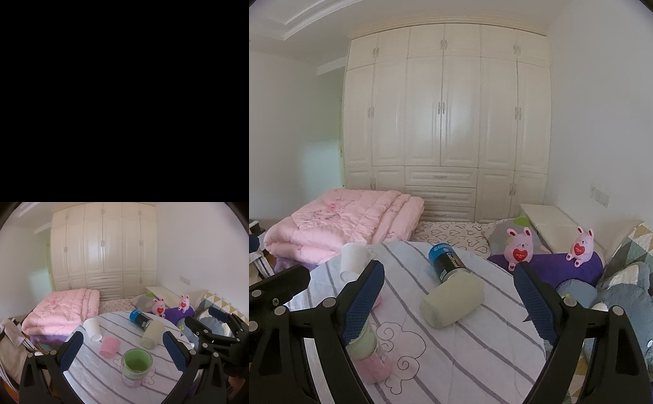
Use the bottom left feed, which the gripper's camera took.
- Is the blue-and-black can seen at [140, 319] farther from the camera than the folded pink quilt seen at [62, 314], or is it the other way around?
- The folded pink quilt
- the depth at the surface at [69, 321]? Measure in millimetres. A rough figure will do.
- About 783mm
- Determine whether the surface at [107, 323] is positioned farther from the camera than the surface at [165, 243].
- No
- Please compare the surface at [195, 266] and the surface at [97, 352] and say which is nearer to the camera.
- The surface at [97, 352]
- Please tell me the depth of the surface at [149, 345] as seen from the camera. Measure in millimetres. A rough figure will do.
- About 319mm
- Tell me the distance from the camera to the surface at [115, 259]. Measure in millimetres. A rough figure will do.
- About 1796mm
